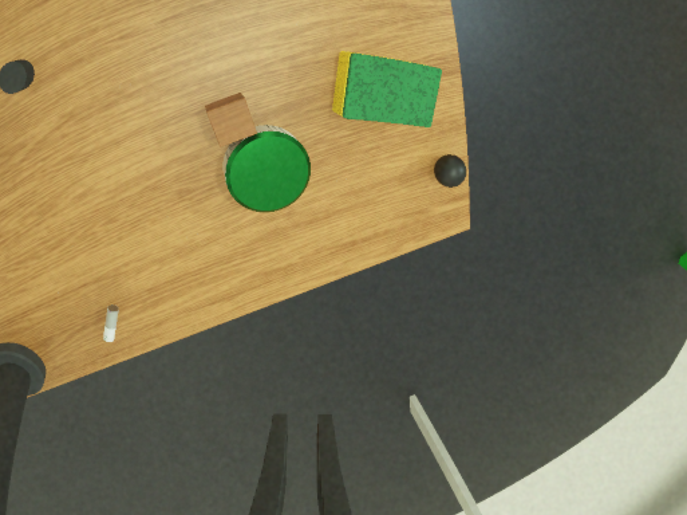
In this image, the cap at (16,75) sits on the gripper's left.
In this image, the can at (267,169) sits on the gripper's left.
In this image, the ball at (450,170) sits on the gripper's right.
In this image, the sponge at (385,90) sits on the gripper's right.
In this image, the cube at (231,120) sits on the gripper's left.
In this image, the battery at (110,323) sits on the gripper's left.
